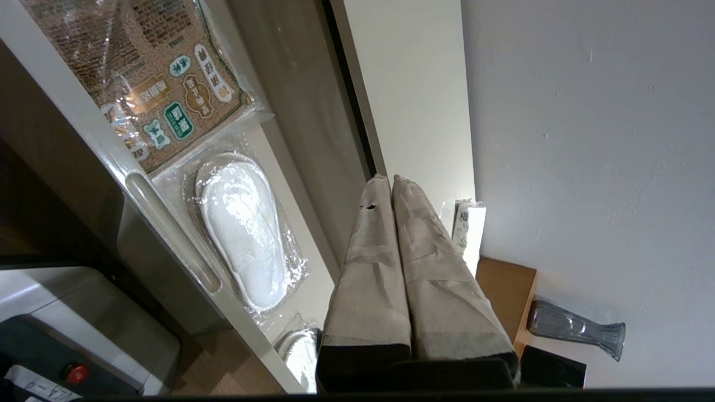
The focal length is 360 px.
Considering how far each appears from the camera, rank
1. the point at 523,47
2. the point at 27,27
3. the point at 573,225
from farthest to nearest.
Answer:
the point at 573,225
the point at 523,47
the point at 27,27

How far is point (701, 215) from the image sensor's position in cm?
62.3

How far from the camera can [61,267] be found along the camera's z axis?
1.649ft

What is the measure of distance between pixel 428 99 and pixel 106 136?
0.437m

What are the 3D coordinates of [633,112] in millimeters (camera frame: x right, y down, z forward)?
(457, -150, 582)

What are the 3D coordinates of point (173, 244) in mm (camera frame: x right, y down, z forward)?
(-141, 31, 280)

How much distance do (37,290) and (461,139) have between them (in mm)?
724

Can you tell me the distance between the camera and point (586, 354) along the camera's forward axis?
39.62 inches

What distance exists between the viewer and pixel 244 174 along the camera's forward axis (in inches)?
19.38

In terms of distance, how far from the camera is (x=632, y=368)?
37.24 inches

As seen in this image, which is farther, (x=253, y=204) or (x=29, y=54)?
(x=253, y=204)

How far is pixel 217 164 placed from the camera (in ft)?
1.544

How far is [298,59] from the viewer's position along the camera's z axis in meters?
0.460

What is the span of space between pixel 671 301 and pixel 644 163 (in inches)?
14.08

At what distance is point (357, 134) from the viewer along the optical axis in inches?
18.98

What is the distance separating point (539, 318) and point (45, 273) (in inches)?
40.24

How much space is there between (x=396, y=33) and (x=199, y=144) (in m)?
0.284

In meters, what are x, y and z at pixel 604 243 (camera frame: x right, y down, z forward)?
(0.531, 0.083, 0.759)

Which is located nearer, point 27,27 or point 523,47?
point 27,27

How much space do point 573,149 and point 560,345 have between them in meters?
0.652

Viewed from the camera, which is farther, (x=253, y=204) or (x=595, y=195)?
(x=595, y=195)

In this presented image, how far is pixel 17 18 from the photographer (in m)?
0.206

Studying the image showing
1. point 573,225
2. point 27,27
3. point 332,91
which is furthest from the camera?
point 573,225
